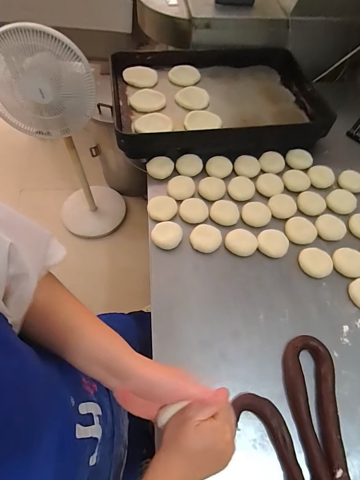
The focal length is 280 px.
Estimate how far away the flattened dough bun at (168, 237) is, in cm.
63.2
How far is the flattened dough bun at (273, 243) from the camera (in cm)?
63.1
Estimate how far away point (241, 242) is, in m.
0.62
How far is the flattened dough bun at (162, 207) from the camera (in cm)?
66.5
